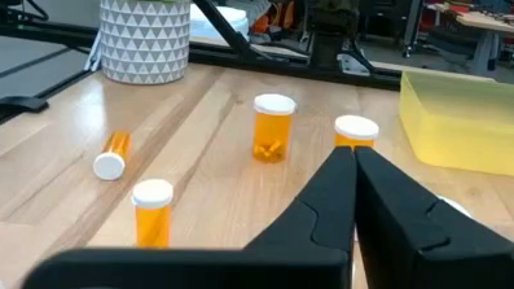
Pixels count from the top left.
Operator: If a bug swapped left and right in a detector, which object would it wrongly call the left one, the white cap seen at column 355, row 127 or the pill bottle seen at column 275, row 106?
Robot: the white cap
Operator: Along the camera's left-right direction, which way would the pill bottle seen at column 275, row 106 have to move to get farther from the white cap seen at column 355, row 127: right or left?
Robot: left
